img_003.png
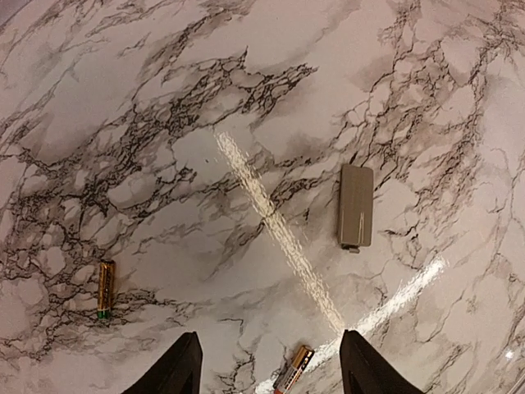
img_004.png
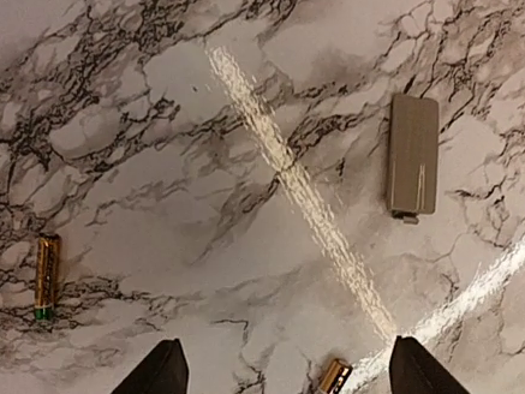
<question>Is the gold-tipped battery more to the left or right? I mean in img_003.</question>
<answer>left</answer>
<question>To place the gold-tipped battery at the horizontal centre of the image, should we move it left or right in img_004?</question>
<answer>right</answer>
